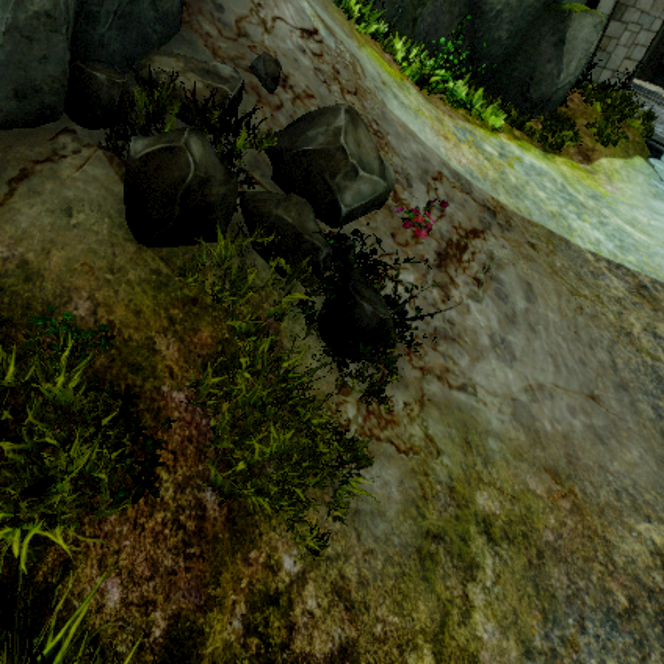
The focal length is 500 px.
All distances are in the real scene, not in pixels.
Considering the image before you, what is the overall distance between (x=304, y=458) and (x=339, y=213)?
2.13 meters

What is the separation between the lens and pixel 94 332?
292 cm

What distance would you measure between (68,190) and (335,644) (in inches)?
129

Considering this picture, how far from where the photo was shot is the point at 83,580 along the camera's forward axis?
2.52m

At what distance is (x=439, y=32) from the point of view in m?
8.98

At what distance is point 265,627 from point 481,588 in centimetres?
157

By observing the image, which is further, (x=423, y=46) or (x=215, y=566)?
(x=423, y=46)

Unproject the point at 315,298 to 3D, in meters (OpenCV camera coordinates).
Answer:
(-0.15, -0.30, 4.06)

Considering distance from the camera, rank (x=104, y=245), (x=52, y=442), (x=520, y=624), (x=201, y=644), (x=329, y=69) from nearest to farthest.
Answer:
(x=52, y=442) → (x=201, y=644) → (x=104, y=245) → (x=520, y=624) → (x=329, y=69)

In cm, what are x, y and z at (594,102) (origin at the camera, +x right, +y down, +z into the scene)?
(591, -525, 1111)

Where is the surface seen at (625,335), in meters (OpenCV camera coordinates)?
(3.63, -0.01, 6.51)

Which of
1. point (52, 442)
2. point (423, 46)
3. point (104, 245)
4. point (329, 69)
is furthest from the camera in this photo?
point (423, 46)

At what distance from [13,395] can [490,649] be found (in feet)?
10.6

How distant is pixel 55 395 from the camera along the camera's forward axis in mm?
2724

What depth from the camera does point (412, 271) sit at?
16.1 ft

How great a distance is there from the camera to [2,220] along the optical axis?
10.0 feet

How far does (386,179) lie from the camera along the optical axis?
15.3 feet

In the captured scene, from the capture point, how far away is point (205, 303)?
137 inches

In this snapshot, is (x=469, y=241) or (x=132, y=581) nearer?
(x=132, y=581)

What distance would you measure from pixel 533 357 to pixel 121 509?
4133 millimetres

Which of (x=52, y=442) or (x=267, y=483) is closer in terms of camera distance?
(x=52, y=442)

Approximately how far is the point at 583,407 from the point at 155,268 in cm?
430

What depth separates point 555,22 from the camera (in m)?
9.82
